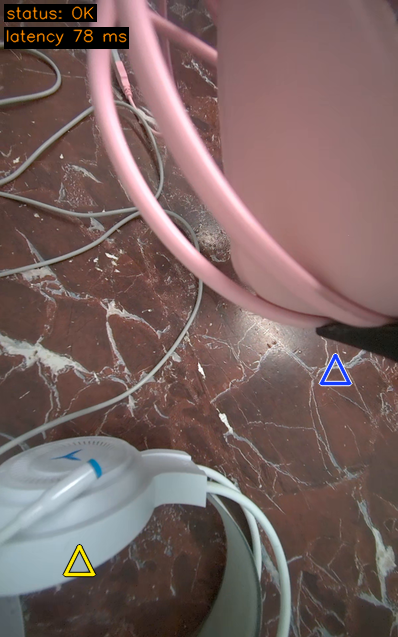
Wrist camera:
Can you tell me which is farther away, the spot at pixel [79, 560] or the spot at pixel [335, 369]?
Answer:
I'd go with the spot at pixel [335, 369].
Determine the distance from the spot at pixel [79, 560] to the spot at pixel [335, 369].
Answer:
250 millimetres
